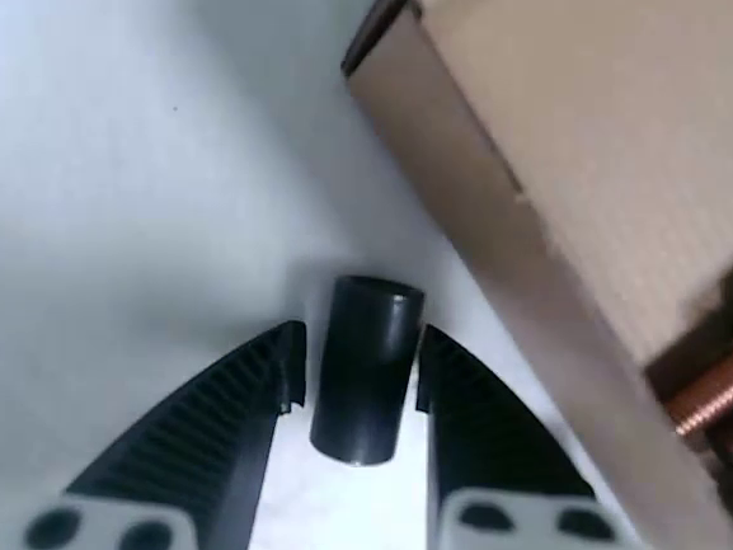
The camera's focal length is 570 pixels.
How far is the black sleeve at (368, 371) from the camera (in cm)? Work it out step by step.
Physical size ~ 2.0 cm
Edge pixels: (320, 363), (408, 379)
Apparent size = sqrt((408 - 320)**2 + (379 - 363)**2) = 89 px
Distance from the camera = focal length * physical size / apparent size = 570 * 2.0 / 89 = 12.8 cm
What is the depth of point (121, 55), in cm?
11.8
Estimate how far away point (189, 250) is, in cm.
12.7
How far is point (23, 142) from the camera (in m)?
0.118
